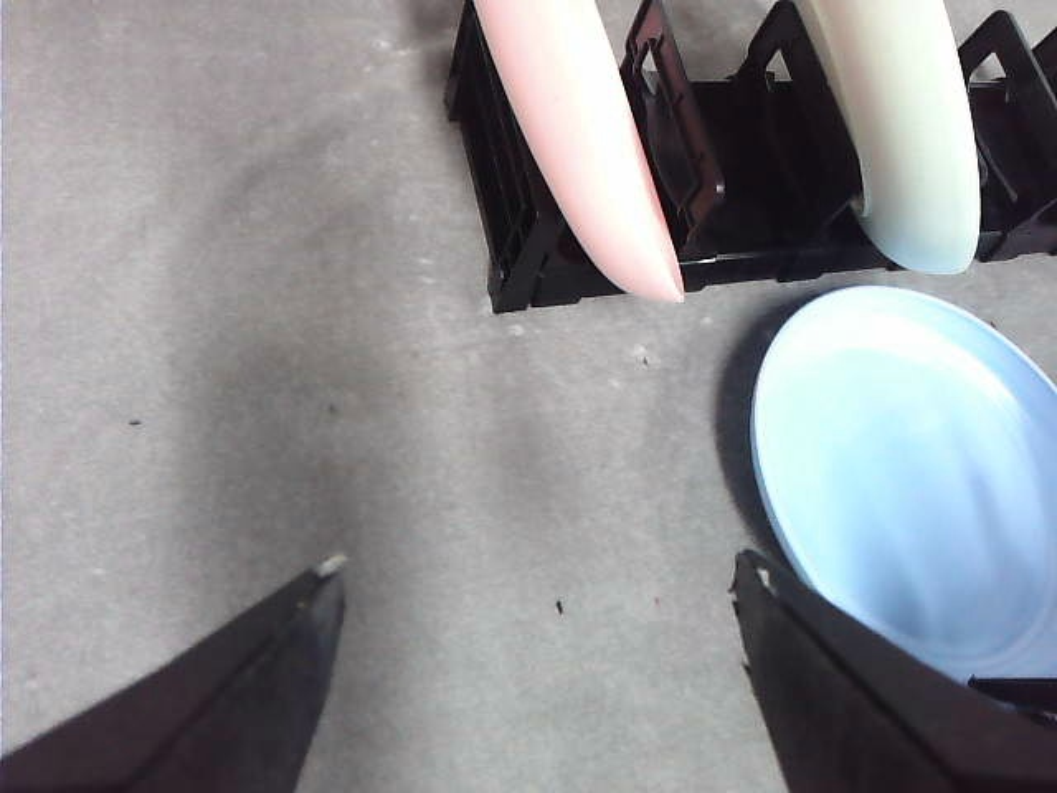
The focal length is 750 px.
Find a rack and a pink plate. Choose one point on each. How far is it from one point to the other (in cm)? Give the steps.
Rack: at (744, 184), depth ≈ 39.0 cm
Pink plate: at (578, 134), depth ≈ 23.9 cm
Difference across the image ≈ 9.7 cm
Depth difference = 39.0 - 23.9 = 15.1 cm
Total distance = √(difference across the image² + depth difference²) = √(9.7² + 15.1²) = 17.9 cm
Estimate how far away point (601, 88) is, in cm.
23.5
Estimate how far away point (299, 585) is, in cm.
10.9
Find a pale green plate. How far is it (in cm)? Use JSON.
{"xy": [900, 116], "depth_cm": 26.7}
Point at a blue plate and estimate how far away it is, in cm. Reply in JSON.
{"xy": [909, 465], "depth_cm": 37.9}
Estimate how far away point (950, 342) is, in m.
0.403
